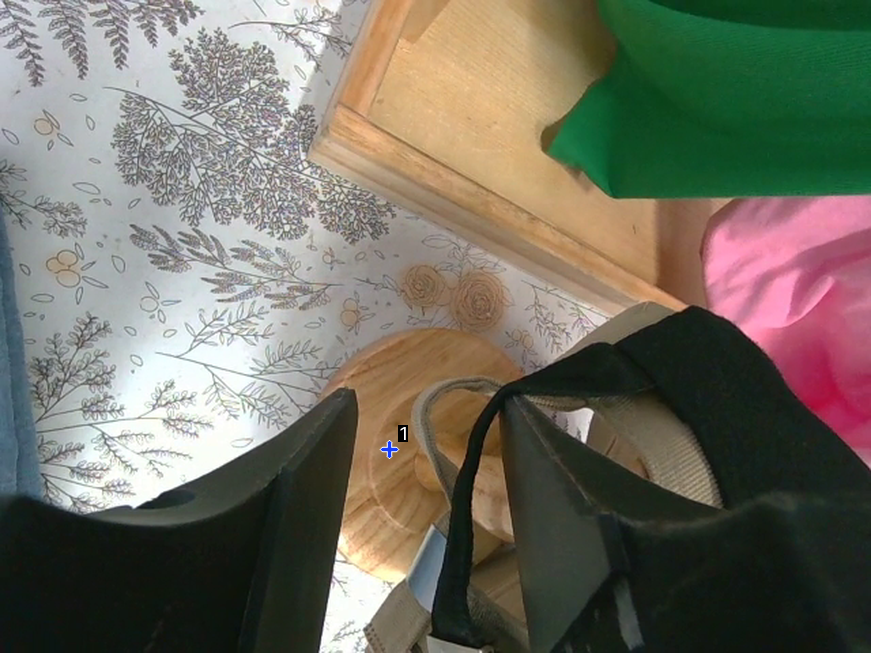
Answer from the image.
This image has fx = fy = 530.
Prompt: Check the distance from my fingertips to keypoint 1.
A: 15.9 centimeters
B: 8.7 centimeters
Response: A

